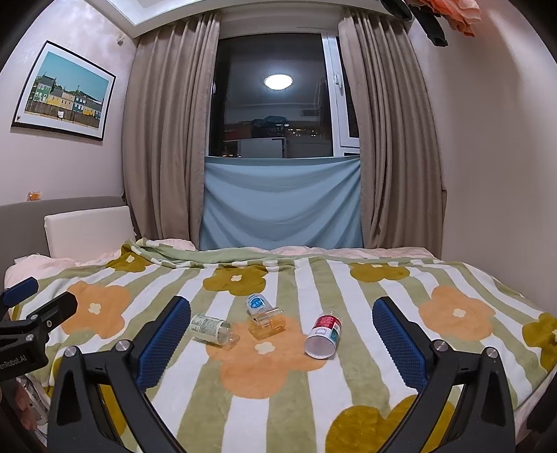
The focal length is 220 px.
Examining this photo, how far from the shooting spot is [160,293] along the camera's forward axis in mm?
620

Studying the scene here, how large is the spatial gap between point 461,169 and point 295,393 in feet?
4.023

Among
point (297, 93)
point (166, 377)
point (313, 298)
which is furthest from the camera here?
point (297, 93)

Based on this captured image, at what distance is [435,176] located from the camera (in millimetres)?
1046

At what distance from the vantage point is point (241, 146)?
1381mm

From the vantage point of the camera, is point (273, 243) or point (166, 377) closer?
point (166, 377)

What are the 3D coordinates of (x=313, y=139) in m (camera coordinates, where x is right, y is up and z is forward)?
(0.224, 0.572, 1.331)

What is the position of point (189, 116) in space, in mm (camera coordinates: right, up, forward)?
(-531, 659, 1098)

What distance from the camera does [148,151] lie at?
1122 millimetres

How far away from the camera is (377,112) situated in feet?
3.451

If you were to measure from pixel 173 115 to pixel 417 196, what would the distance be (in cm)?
153.4

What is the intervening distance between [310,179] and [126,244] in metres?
1.075

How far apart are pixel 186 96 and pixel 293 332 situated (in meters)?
1.327

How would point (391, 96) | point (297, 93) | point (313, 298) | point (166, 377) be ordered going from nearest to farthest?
point (166, 377)
point (313, 298)
point (391, 96)
point (297, 93)

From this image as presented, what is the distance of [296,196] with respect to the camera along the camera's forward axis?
1.278 metres

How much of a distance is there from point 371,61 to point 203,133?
115.2 centimetres

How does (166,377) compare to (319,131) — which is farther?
(319,131)

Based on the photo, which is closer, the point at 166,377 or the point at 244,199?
the point at 166,377

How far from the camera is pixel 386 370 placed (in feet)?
0.960

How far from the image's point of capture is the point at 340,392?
26.5 cm

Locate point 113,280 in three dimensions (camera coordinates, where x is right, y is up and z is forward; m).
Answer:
(-0.613, -0.191, 0.615)

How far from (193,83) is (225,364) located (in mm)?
1435

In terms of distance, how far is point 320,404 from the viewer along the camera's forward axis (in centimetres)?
24.5
